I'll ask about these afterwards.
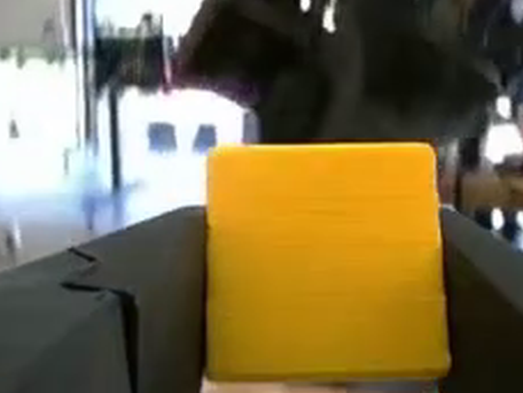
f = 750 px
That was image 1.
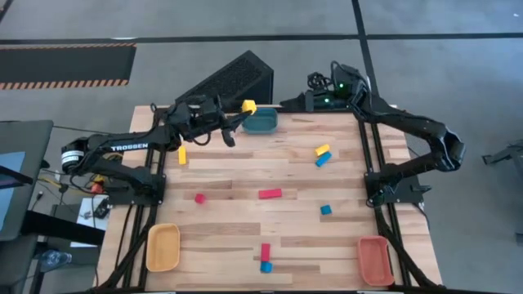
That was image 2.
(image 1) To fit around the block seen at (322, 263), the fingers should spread 29 mm.
